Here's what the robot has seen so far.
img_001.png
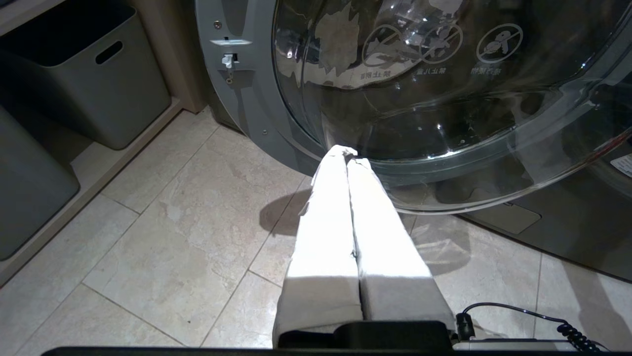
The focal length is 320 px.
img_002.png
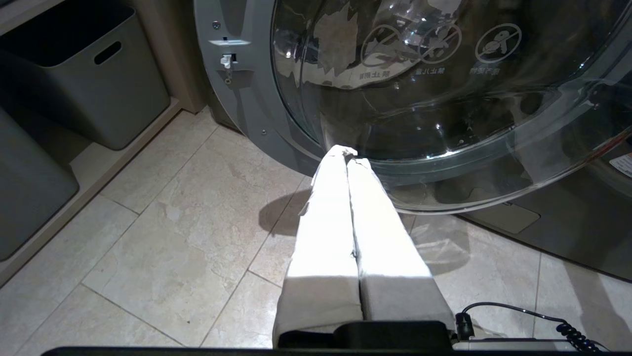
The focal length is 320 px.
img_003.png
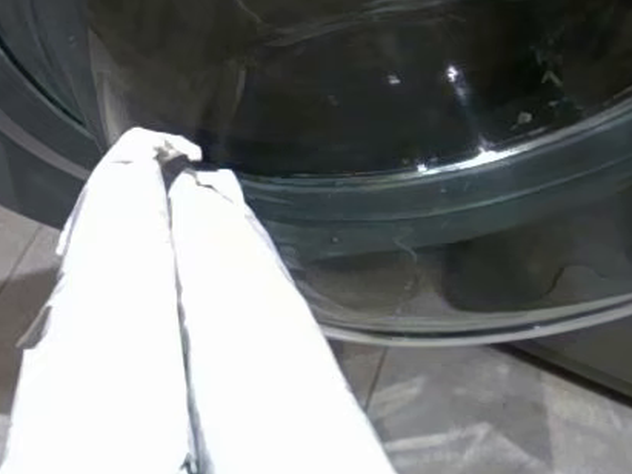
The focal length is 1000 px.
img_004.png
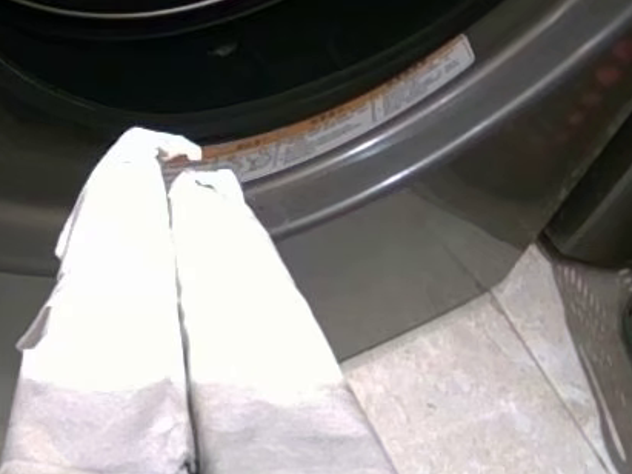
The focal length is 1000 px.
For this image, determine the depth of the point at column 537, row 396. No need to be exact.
Approximately 946 mm.
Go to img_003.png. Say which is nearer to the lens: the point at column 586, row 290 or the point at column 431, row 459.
The point at column 586, row 290 is closest.
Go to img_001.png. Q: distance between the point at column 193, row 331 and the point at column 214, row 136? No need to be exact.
Approximately 563 mm.
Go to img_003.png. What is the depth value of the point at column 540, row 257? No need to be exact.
The camera is 497 mm from the point at column 540, row 257.
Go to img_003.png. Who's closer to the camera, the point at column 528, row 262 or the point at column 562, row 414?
It looks like the point at column 528, row 262 is nearer.
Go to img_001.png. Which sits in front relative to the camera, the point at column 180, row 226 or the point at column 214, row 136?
Going with the point at column 180, row 226.
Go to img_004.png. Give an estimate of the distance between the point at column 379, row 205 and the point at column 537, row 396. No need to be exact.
My estimate is 341 mm.
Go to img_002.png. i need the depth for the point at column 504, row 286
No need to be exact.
798 mm or so.
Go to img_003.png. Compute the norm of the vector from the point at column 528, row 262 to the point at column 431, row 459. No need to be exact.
Close to 431 mm.
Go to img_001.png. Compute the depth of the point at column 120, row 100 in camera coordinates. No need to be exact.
The depth is 869 mm.
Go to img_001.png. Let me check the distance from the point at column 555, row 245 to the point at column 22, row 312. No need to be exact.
Around 1303 mm.
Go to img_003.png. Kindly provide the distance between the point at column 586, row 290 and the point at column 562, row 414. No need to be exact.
approx 486 mm
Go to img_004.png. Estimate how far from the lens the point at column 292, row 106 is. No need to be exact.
That's 601 mm.
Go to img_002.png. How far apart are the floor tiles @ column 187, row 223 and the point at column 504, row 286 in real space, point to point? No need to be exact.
Just about 832 mm.
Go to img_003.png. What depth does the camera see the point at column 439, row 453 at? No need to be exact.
898 mm, roughly.
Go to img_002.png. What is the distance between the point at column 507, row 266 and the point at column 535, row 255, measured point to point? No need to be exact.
About 92 mm apart.
